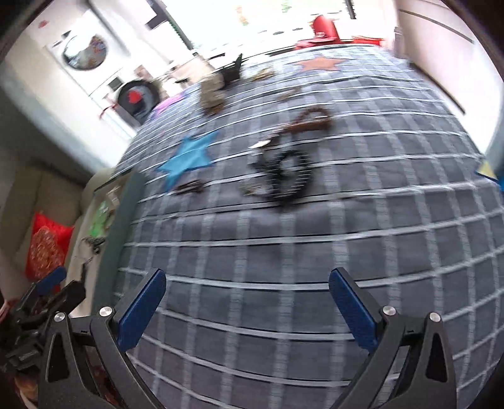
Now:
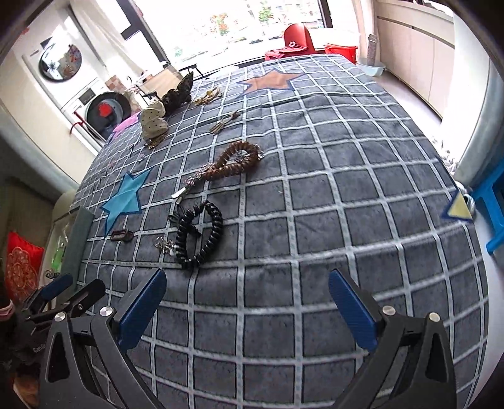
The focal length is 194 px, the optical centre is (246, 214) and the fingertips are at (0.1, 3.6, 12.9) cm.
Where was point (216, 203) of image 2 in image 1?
[304, 151]
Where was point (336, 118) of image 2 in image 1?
[388, 95]
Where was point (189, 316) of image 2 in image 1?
[285, 249]
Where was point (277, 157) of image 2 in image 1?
[345, 119]
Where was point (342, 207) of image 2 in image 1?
[406, 157]
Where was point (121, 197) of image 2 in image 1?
[183, 156]
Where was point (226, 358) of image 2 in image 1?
[327, 286]
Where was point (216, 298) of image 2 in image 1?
[312, 228]
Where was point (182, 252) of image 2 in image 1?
[277, 190]
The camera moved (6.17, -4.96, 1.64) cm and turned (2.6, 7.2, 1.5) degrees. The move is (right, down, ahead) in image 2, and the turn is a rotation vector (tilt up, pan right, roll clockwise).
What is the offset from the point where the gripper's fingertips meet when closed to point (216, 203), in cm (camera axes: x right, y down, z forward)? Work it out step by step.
Match in image 1: (304, 151)
Lens distortion: small
Corrected for the turn = (304, 151) rotated by (-2.6, -7.2, -1.5) degrees = (276, 161)
Disparity in x = 276 - 216 = 60 px
Pixels from centre = 276 - 246 = 30 px
Depth = (focal length · move right - pixels from centre · move ahead) / disparity = (194 · 6.17 - 30 · 1.64) / 60 = (1196.98 - 49.2) / 60 = 1147.78 / 60 = 19.1 cm
Right of the camera = (x - centre x) · depth / focal length = (216 - 246) · 19.1 / 194 = -3.0 cm
Down from the camera = (y - centre y) · depth / focal length = (203 - 214) · 19.1 / 194 = -1.1 cm
From the fingertips = (right, down, depth) - fingertips = (-3.0, -1.1, 19.1) - (0.1, 3.6, 12.9) = (-3.1, -4.7, 6.2) cm
Between the fingers? no
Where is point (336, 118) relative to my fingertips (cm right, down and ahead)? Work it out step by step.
Match in image 1: (388, 95)
Lens distortion: too large to triangulate
Estimated depth ≈ 20.4 cm
Right of the camera ≈ 11.4 cm
Down from the camera ≈ -12.3 cm
From the fingertips = (right, down, depth) - fingertips = (11.4, -12.3, 20.4) - (0.1, 3.6, 12.9) = (11.3, -15.9, 7.5) cm
Between the fingers? no
